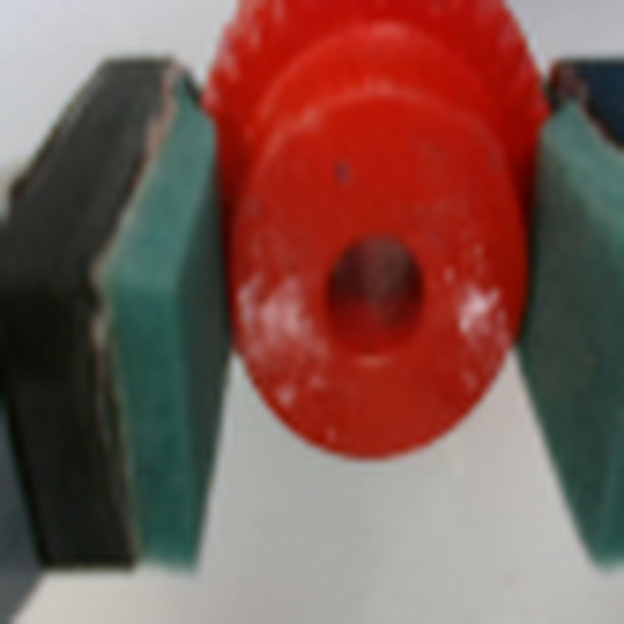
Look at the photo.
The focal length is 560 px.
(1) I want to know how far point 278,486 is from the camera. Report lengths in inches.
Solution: Depth: 13.2 in.
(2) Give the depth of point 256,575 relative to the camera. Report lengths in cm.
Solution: The depth is 36.3 cm.
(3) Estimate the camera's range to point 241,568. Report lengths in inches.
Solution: I'd estimate 14.1 in.
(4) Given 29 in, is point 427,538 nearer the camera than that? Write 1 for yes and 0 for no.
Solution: 1
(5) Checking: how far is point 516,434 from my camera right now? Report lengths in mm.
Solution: 340 mm from the camera.
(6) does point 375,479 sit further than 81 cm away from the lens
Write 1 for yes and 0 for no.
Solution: 0
